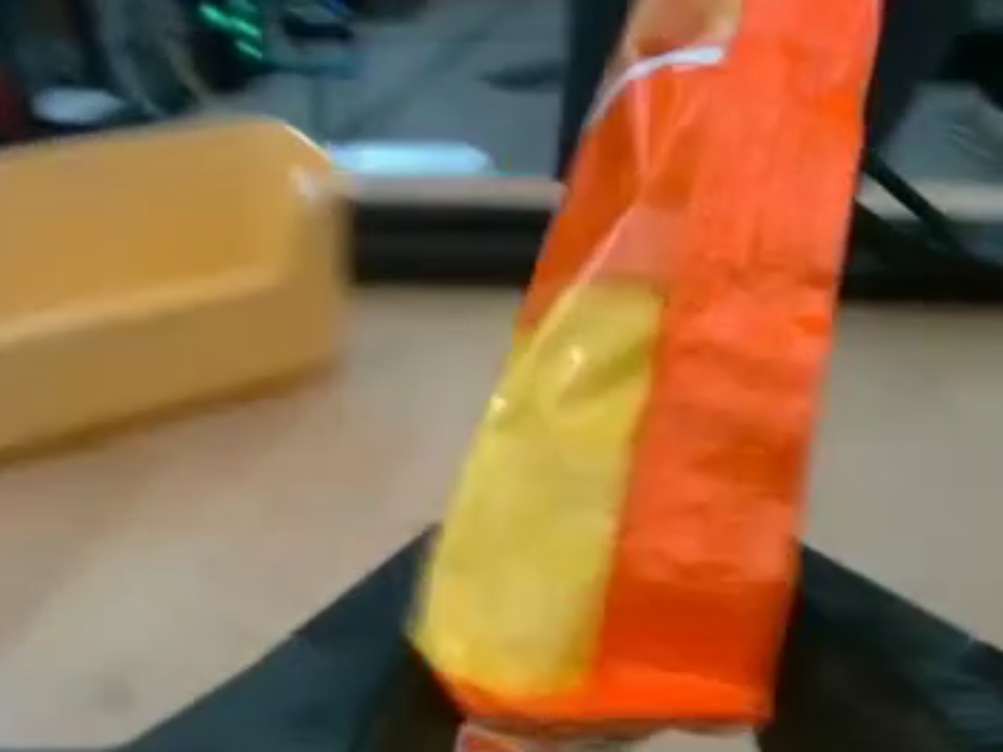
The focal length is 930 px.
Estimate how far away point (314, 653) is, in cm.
7.3
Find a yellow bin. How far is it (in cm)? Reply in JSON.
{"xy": [29, 294], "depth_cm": 41.9}
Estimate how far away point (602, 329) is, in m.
0.074
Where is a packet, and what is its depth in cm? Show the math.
Location: (611, 568)
Opposite edges: (526, 301), (827, 349)
Apparent span = √((827 − 526)² + (349 − 301)²) = 305 px
Physical span ≈ 2.5 cm
Distance = focal length × physical span ÷ apparent span = 930 × 2.5 ÷ 305 = 7.6 cm
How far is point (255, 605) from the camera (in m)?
0.270
